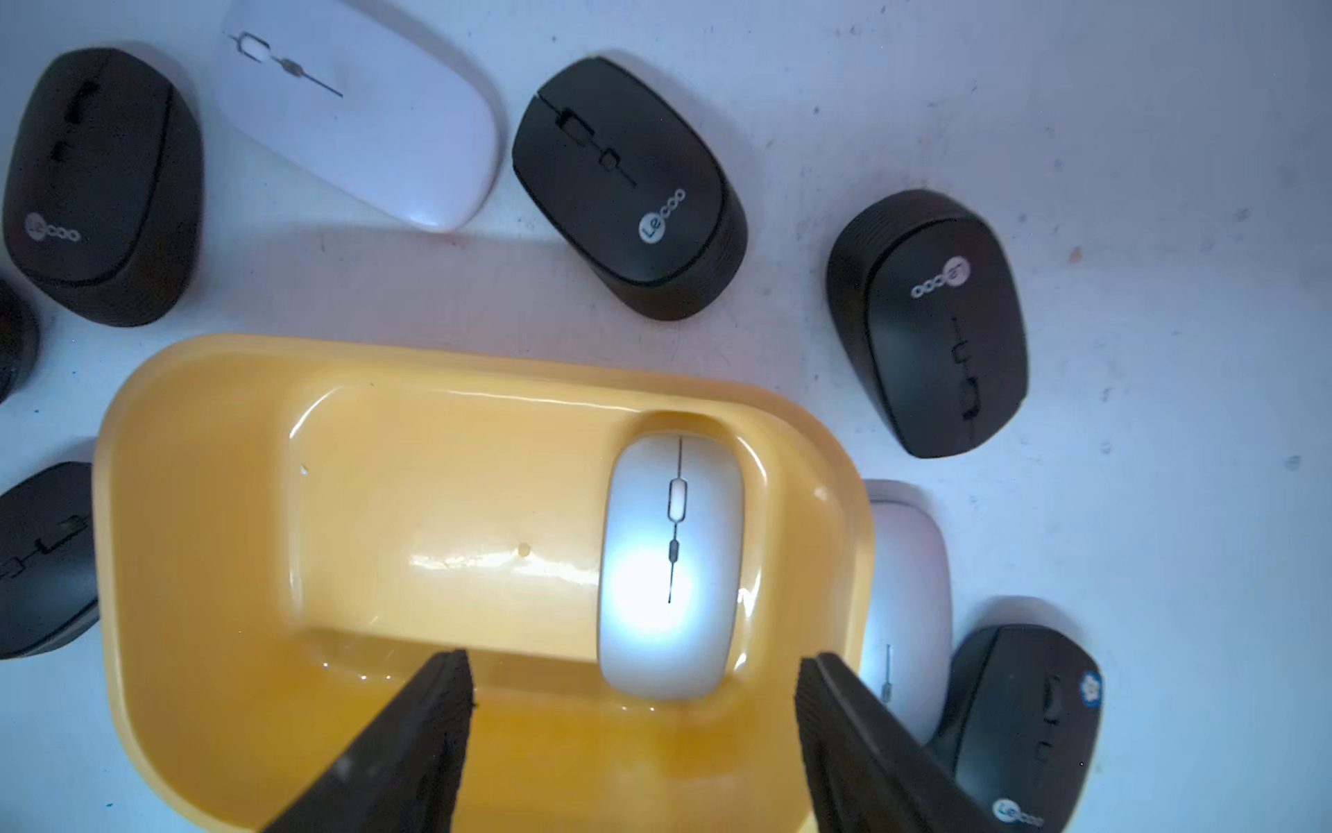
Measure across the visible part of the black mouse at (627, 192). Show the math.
Real size ≈ 5.7 cm
Edge pixels: (571, 244), (695, 132)
Apparent size = √((695 - 571)² + (244 - 132)²) = 167 px
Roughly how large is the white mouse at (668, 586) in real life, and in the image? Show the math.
Real size ≈ 10.9 cm
Edge pixels: (660, 699), (681, 434)
Apparent size = √((681 - 660)² + (699 - 434)²) = 266 px
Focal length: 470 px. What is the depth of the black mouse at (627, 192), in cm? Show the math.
Depth = focal length × real size / apparent size = 470 × 5.7 / 167 = 16.0 cm
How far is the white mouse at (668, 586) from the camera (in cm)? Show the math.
Depth = focal length × real size / apparent size = 470 × 10.9 / 266 = 19.3 cm
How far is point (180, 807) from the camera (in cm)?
16.6
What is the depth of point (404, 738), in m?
0.075
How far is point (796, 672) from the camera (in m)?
0.183
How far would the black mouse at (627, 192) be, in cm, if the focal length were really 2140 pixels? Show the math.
Depth = focal length × real size / apparent size = 2140 × 5.7 / 167 = 73.0 cm
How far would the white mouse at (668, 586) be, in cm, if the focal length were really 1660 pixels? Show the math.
Depth = focal length × real size / apparent size = 1660 × 10.9 / 266 = 68.0 cm
